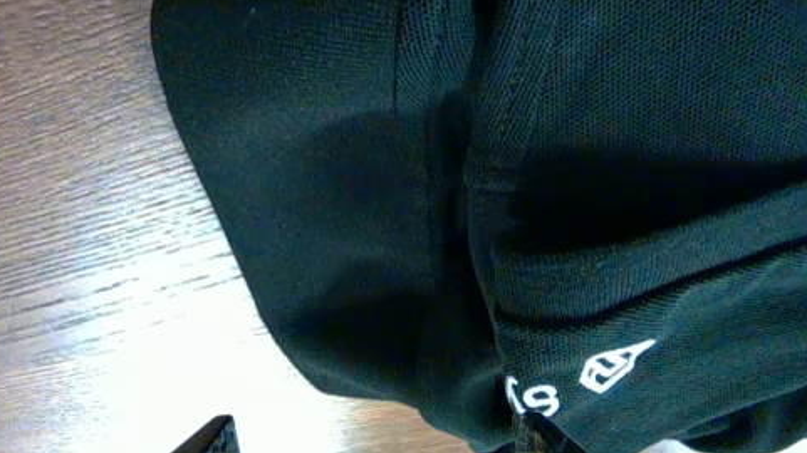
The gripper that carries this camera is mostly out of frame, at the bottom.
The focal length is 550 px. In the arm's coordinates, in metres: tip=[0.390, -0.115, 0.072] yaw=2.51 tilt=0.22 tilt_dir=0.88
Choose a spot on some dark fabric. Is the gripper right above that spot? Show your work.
Dark fabric: pixel (554, 153)
Spot straight below the gripper: (384, 216)
Gap right in the image ≈ 0.034 m
Gap up in the image ≈ 0.032 m
Image right, in the arm's axes = (cos(yaw), sin(yaw)) = (cos(2.51), sin(2.51)) = (-0.807, 0.590)
Image up, in the arm's axes = (-sin(yaw), cos(yaw)) = (-0.590, -0.807)
Move = gap right × image right + gap up × image up = 0.034 × (-0.807, 0.590) + 0.032 × (-0.590, -0.807) = (-0.046, -0.006) m
New position = tip + move = (0.390, -0.115) + (-0.046, -0.006) = (0.344, -0.121) m
Distance to move = √((-0.046)² + (-0.006)²) = 0.046 m
Lined up (within 0.02 m)? 0.046 ≥ 0.02, so no
